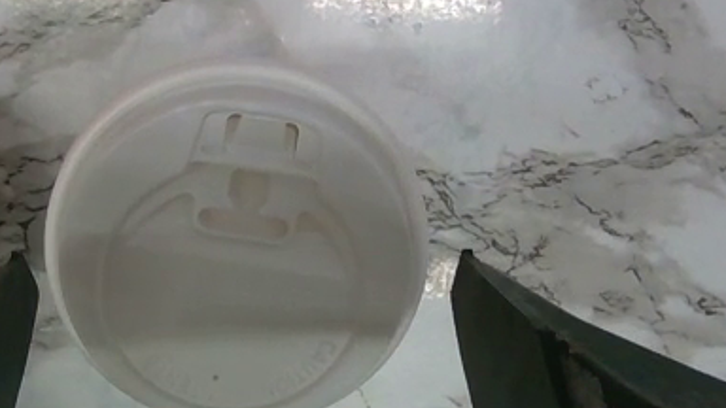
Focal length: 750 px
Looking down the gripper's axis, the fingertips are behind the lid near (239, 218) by 0.016 m.
